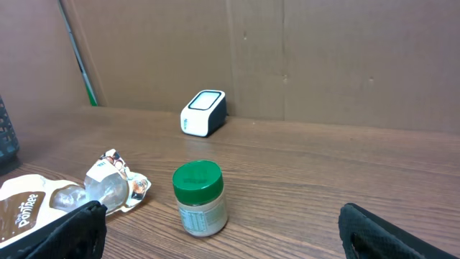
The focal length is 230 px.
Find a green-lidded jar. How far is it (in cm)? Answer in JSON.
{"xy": [197, 177], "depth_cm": 30.5}
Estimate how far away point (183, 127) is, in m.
0.620
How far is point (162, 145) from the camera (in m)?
0.585
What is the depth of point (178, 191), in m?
0.293
